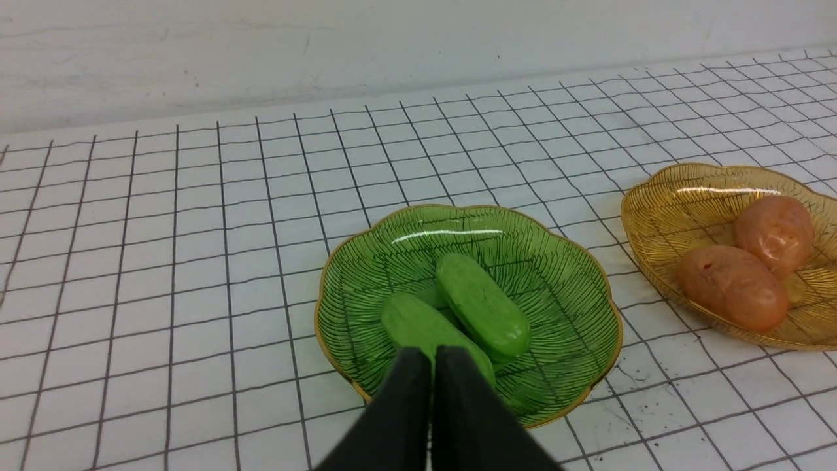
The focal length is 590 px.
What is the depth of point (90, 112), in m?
0.733
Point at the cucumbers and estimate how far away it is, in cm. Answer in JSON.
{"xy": [484, 314], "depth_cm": 46.0}
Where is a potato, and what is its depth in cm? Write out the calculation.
Location: (733, 286)
Opposite edges: (718, 317), (750, 253)
Size in the image = sqrt((750 - 718)^2 + (317 - 253)^2) = 72 px
Actual size ≈ 6.3 cm
Distance = focal length * actual size / size in the image = 590 * 6.3 / 72 = 51.6 cm
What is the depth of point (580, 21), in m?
0.843
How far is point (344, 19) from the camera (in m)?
0.748
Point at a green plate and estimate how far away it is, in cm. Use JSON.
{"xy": [568, 280], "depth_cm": 53.1}
